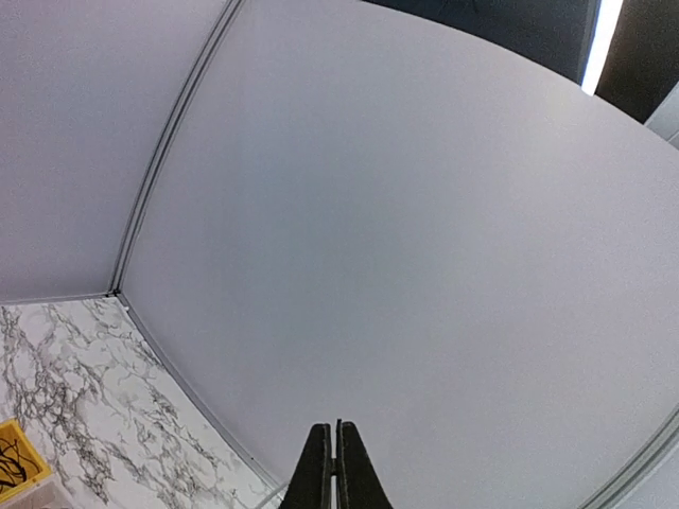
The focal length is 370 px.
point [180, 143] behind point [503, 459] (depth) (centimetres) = 37.3
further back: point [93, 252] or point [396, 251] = point [93, 252]
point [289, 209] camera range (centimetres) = 67.5
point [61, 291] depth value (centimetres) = 84.2
